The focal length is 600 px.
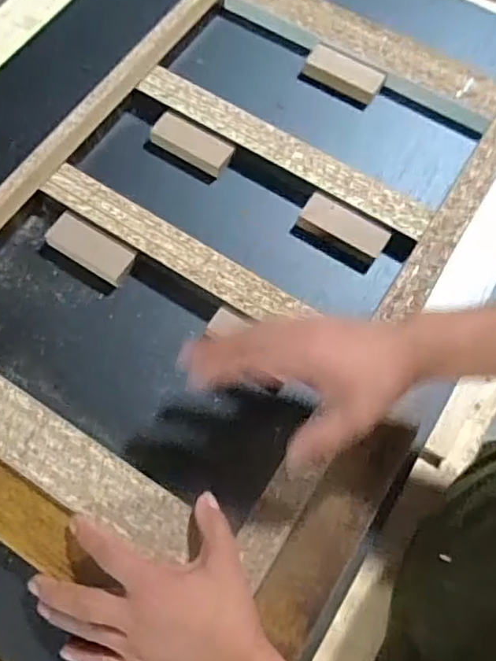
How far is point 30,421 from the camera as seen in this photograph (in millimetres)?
453

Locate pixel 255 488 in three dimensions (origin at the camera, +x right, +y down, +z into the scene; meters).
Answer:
(0.003, 0.124, 0.474)

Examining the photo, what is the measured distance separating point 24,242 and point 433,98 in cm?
43.5

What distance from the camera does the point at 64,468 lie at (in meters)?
0.442

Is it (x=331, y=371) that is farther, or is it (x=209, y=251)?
(x=209, y=251)

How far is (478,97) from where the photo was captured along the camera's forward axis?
2.091 ft

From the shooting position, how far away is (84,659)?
405mm

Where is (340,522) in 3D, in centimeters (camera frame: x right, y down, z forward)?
(6.5, 14.2, 45.2)

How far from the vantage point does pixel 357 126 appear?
0.628 m

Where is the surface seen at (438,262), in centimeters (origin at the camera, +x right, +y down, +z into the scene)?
(16.4, -6.0, 54.7)

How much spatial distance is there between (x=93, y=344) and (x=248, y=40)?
39.0cm

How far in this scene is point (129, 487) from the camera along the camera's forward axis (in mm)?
443

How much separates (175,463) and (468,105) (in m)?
0.463

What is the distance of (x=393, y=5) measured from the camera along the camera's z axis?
0.734 m

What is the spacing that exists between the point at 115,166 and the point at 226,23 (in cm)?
23.3

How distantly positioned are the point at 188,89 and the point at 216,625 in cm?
47.9

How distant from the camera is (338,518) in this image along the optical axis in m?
0.452

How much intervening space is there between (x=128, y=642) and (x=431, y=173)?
49.3 cm

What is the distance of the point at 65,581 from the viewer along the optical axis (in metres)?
0.415
